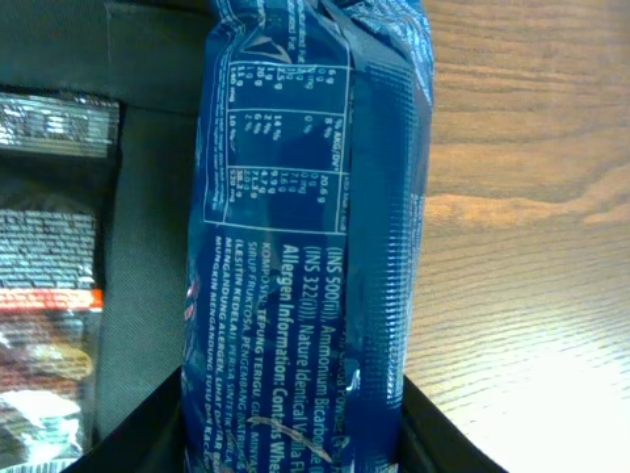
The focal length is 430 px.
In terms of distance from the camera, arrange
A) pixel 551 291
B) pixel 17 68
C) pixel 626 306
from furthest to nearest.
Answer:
pixel 626 306 > pixel 551 291 > pixel 17 68

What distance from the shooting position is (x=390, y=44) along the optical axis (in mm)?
68

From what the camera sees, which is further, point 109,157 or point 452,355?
point 452,355

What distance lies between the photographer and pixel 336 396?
0.06 meters

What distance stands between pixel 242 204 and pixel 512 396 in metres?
0.24

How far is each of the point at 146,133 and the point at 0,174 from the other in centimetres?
4.9

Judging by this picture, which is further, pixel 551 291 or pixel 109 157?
pixel 551 291

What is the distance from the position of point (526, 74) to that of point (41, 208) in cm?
25.2

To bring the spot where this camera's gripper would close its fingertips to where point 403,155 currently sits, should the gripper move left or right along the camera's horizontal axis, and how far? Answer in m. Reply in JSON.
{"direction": "right", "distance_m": 0.021}

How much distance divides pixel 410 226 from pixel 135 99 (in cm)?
12.7

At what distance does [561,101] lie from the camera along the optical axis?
0.853ft

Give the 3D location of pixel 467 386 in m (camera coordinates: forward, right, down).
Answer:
(0.233, 0.081, 0.080)

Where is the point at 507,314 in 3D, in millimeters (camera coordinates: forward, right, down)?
(244, 106, 44)

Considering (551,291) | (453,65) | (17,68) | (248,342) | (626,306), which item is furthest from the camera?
(626,306)

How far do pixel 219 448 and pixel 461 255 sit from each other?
191mm

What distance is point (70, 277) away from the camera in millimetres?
138

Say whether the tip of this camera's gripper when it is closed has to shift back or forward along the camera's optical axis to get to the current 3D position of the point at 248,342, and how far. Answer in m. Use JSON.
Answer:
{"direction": "back", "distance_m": 0.035}

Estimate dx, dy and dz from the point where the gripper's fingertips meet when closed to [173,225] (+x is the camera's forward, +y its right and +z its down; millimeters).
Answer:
(65, -47, -38)

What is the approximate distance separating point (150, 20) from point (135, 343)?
121 mm

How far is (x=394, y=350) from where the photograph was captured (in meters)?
0.07

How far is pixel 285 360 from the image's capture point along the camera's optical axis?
0.06 meters

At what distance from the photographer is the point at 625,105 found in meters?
0.29

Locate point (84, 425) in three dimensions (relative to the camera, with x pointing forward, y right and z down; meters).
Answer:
(0.141, -0.080, 0.065)

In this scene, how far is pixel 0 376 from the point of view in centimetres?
12.7

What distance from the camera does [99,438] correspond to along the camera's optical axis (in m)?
0.14

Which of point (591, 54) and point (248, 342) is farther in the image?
point (591, 54)

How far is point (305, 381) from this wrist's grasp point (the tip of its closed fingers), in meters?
0.04
